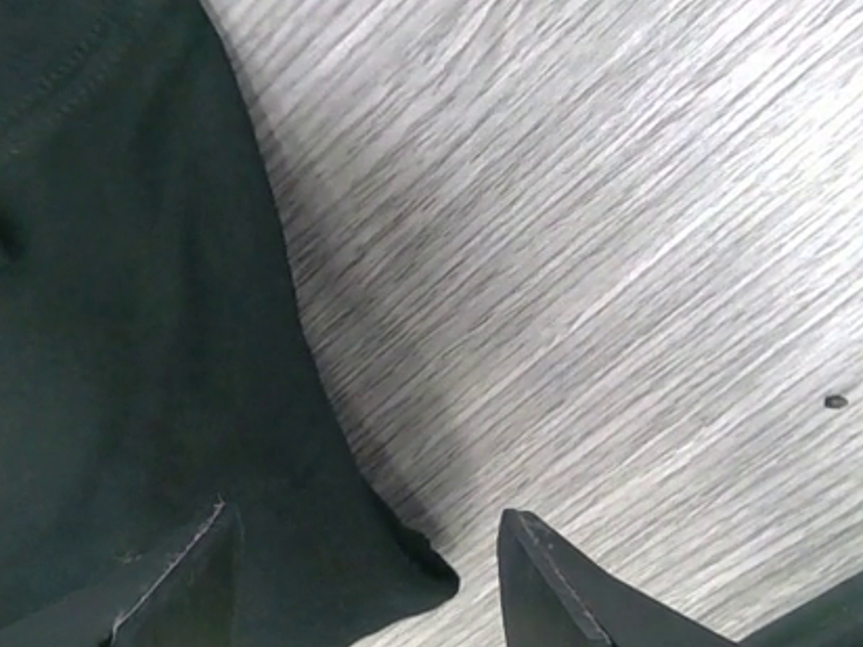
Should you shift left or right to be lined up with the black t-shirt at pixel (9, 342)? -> Left.
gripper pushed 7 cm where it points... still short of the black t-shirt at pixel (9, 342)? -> No.
